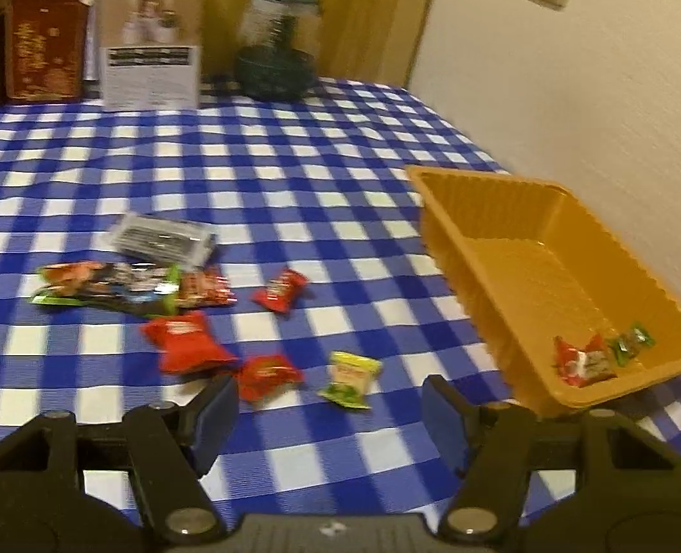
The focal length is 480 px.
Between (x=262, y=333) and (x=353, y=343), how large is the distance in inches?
2.55

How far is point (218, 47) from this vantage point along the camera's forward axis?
2.255 feet

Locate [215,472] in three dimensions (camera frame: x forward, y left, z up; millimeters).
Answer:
(242, 68, -108)

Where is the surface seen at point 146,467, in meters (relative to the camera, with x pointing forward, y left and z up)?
(0.073, 0.033, -0.033)

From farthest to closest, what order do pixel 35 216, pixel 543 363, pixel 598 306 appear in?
pixel 598 306 → pixel 35 216 → pixel 543 363

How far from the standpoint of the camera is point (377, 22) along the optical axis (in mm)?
755

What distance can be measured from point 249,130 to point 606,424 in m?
0.57

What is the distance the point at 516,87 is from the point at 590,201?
206 mm

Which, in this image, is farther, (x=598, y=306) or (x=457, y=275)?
(x=598, y=306)

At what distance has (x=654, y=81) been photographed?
0.41 m

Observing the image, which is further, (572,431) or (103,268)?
(103,268)

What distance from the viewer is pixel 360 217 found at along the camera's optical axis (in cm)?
47.4

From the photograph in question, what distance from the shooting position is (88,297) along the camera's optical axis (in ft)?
1.00

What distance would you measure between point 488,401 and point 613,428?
0.25 meters

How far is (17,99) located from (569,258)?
731 millimetres

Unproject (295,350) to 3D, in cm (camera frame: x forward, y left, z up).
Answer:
(32.4, 3.0, -5.0)

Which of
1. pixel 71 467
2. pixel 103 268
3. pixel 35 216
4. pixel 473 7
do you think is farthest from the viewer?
pixel 473 7

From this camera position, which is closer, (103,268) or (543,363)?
(543,363)

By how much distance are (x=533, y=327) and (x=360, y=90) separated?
1.828 ft

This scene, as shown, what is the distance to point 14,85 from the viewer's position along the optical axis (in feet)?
1.68

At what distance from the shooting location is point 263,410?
0.28 metres

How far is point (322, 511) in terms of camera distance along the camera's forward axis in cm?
23.7

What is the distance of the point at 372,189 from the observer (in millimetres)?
524
